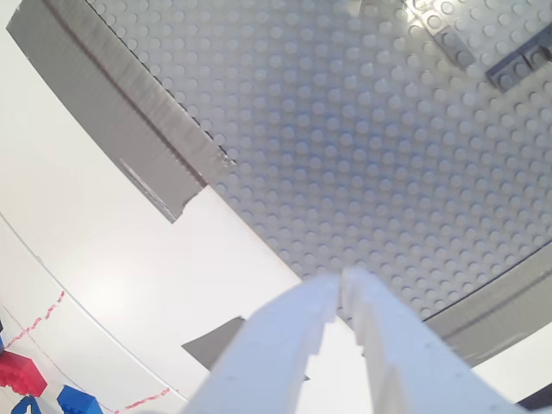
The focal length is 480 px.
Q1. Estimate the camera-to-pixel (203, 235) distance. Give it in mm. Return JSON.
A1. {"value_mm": 218}

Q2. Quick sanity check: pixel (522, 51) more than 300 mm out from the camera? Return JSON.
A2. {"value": false}

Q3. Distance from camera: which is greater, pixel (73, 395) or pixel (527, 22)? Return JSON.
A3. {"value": "pixel (73, 395)"}

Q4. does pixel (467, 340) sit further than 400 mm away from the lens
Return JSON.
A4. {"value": false}

